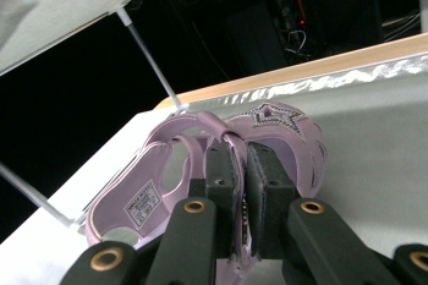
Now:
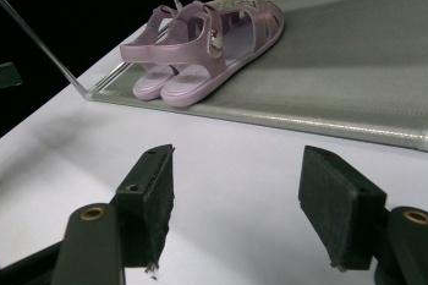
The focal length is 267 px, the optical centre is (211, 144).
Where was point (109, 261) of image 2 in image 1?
on the gripper
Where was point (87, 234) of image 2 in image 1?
on the gripper
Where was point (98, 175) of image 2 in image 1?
out of view
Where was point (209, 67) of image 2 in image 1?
hidden
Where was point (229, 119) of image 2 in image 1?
out of view
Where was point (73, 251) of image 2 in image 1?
on the gripper
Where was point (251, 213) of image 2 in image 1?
out of view
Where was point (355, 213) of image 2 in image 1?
on the gripper
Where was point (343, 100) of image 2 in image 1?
out of view
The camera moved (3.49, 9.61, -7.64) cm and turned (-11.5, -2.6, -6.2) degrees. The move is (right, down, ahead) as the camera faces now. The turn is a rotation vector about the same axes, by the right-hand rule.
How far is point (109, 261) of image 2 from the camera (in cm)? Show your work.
In image 1: it moves with the camera, so can't triangulate
Depth by eye ~ 5.2 cm
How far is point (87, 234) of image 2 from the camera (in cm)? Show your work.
In image 1: it moves with the camera, so can't triangulate
Depth by eye ~ 5.9 cm
